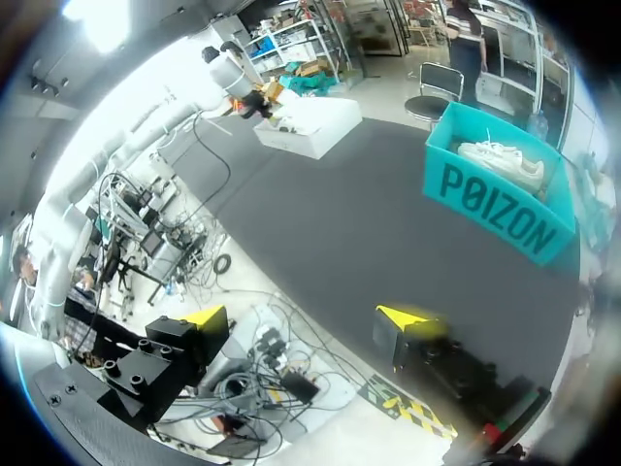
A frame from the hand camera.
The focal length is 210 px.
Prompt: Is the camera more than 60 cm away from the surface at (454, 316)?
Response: Nope

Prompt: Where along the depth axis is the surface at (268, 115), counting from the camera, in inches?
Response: About 28.4 in

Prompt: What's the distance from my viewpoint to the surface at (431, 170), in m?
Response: About 0.378 m

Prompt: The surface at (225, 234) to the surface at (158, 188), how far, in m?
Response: About 2.786 m

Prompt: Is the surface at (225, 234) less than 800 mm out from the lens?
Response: Nope

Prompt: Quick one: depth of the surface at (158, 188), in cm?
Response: About 331.5 cm

